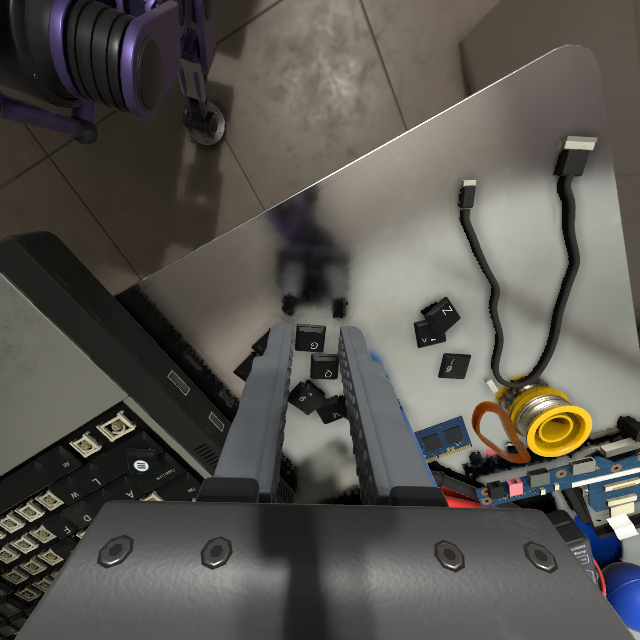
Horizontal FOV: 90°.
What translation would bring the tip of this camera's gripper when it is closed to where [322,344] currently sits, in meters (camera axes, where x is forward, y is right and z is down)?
(0.027, 0.004, 0.005)

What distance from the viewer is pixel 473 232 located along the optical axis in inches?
6.71

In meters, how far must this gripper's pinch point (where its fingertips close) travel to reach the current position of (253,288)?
0.05

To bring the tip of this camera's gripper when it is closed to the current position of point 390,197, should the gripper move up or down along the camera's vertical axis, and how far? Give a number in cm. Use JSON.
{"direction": "up", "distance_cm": 7.5}

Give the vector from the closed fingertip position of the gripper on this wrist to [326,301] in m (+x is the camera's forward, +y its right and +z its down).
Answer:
(0.019, 0.006, -0.021)

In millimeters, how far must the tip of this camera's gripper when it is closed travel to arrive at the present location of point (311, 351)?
29

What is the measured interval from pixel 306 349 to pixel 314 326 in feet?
0.05

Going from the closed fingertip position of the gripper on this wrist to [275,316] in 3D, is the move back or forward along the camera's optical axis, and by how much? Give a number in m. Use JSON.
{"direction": "forward", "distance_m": 0.022}

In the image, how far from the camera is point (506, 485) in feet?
0.75

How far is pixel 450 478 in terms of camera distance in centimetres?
23.5

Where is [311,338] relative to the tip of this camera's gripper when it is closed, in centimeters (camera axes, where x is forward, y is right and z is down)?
(2.4, -0.3, 0.1)

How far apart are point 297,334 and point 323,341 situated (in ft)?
0.05

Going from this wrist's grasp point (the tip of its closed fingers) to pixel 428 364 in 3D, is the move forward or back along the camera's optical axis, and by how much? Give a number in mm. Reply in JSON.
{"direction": "forward", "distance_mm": 37}

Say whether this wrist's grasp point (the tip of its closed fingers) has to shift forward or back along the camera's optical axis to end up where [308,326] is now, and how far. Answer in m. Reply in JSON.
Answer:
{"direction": "forward", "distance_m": 0.023}

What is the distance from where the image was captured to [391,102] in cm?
74.6

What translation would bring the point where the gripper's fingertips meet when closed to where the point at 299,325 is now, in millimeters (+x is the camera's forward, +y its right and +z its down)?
(23, -10, -7)

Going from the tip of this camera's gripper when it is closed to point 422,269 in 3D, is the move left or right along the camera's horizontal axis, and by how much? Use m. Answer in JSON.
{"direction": "right", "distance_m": 0.061}

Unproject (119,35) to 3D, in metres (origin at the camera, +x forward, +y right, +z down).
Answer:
(0.301, -0.191, -0.270)

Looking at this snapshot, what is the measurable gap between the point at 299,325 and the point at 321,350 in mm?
21

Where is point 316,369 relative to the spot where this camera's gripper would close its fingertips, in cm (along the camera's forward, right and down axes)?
(3.3, 0.0, 2.1)
